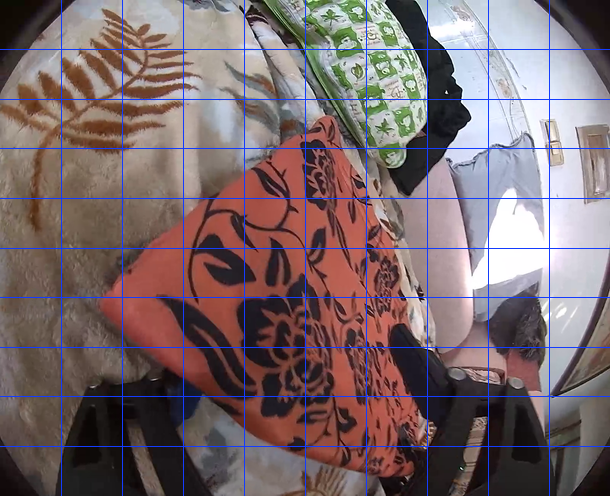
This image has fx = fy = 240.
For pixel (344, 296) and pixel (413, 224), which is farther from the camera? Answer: pixel (413, 224)
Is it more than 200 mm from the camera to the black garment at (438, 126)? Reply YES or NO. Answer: YES
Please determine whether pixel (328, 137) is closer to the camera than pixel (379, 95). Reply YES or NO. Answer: YES
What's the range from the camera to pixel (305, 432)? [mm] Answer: 97 mm
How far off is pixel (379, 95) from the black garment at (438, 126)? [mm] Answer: 252 mm
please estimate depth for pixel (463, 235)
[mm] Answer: 550 mm
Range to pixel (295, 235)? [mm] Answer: 130 mm
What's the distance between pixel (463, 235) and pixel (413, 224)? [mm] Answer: 204 mm
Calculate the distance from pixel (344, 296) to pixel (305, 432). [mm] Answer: 109 mm
